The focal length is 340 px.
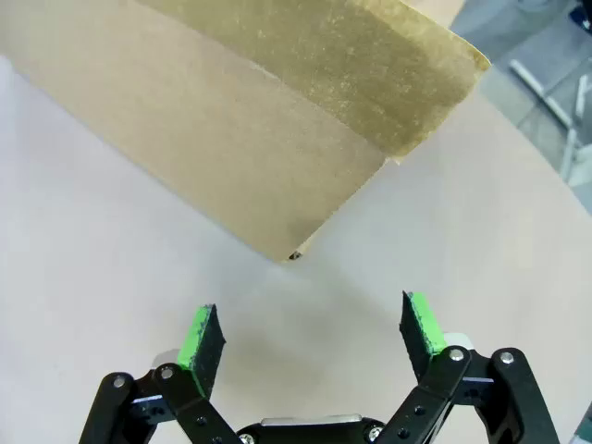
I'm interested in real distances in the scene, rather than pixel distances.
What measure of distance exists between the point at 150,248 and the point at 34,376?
0.166 metres

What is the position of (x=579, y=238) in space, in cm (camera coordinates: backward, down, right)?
(-28.7, 0.8, 32.3)

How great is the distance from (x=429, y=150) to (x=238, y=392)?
250 mm

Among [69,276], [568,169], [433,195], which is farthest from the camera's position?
[568,169]

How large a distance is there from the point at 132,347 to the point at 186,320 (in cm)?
4.9

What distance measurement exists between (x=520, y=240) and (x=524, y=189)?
0.052m

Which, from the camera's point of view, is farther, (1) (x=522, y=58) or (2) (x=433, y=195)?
(1) (x=522, y=58)

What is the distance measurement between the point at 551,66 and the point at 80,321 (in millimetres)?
1983

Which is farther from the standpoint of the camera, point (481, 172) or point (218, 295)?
point (481, 172)

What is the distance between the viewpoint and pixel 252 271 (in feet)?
0.786

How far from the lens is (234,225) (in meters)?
0.227

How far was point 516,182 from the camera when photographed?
28.0cm

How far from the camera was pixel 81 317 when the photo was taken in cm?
21.9

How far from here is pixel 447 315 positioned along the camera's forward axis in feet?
0.839

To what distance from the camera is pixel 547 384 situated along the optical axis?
264 mm

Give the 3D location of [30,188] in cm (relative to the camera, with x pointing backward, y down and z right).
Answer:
(-22.2, -3.6, -22.8)

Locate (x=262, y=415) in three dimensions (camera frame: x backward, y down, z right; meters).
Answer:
(-0.229, 0.141, -0.026)

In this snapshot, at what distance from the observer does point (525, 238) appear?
27.5 cm

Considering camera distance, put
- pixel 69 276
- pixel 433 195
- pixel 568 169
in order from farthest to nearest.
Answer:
pixel 568 169
pixel 433 195
pixel 69 276

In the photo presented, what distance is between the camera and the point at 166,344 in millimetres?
226

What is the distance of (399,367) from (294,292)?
0.106m

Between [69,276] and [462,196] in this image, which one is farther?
[462,196]

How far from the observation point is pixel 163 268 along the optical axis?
0.760 ft
